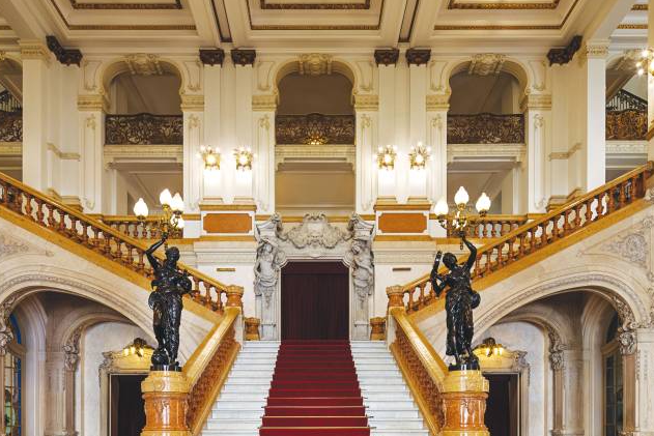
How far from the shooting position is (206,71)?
51.9 feet

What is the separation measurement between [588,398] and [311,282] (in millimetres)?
5749

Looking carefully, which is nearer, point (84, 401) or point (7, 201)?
point (7, 201)

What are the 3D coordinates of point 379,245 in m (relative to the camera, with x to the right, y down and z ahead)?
(0.99, 0.52, 15.29)

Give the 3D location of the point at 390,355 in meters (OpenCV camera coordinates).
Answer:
(0.96, 2.09, 12.40)

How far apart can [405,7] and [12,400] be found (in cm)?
960

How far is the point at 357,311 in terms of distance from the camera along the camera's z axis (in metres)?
15.4

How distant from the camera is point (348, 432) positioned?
30.0 feet

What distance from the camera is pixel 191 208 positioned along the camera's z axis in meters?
15.6

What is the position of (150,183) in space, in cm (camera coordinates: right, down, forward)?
(-439, -85, 2014)

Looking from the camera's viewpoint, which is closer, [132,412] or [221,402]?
[221,402]

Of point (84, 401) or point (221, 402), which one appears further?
point (84, 401)

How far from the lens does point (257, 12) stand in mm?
15037

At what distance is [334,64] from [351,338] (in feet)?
17.7

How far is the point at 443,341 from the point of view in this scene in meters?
12.3

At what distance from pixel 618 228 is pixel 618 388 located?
140 inches

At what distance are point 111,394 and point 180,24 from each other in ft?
23.4

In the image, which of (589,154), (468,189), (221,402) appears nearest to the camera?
(221,402)

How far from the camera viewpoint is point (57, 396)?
1451cm

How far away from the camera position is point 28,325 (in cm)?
1409

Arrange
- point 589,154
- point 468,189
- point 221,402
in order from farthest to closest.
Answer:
1. point 468,189
2. point 589,154
3. point 221,402

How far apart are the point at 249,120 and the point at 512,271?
6330mm

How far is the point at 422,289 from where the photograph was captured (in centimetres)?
1269
